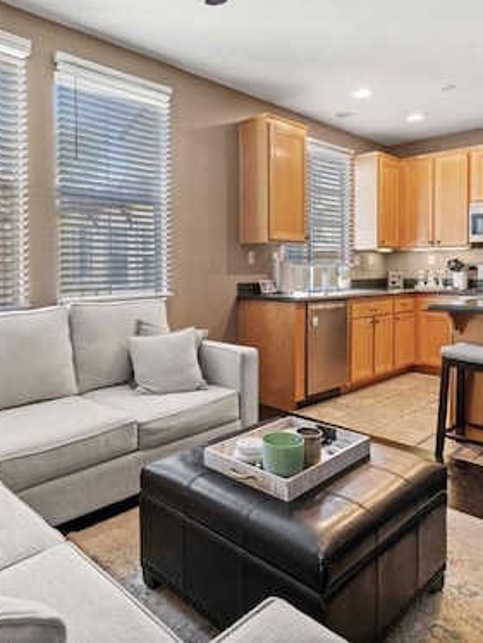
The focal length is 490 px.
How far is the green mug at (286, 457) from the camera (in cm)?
158.2
